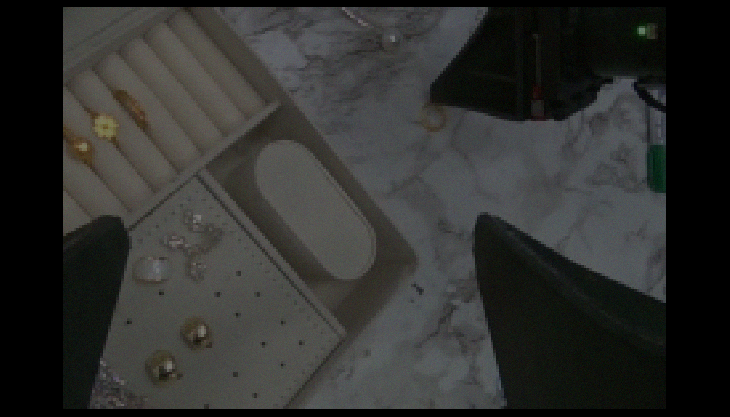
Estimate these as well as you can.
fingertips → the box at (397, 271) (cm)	13.8
